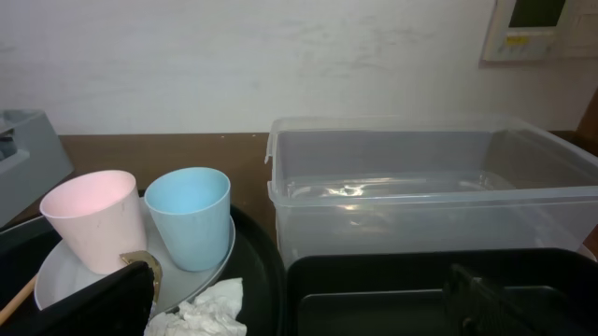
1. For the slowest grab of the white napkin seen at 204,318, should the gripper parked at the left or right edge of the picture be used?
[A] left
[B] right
[B]
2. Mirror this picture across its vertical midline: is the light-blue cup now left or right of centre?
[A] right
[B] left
[A]
